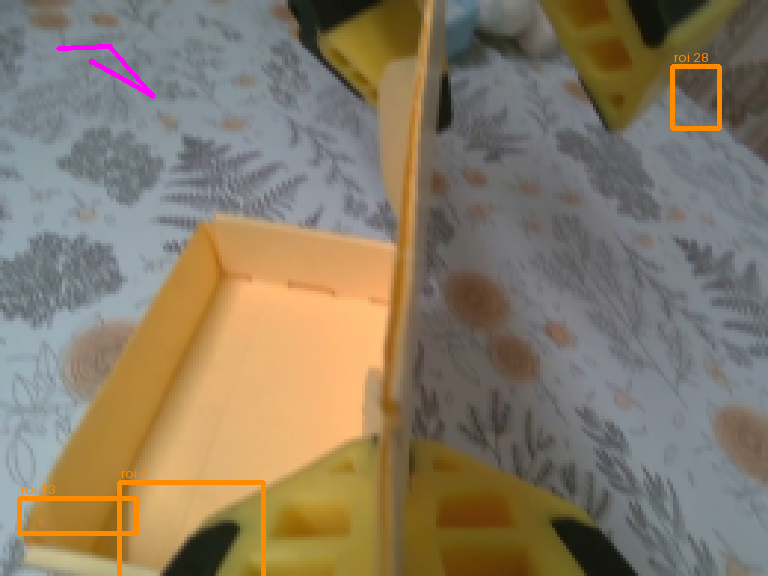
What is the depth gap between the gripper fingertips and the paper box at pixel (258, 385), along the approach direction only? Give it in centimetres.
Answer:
10.8
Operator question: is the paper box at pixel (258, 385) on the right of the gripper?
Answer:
nope
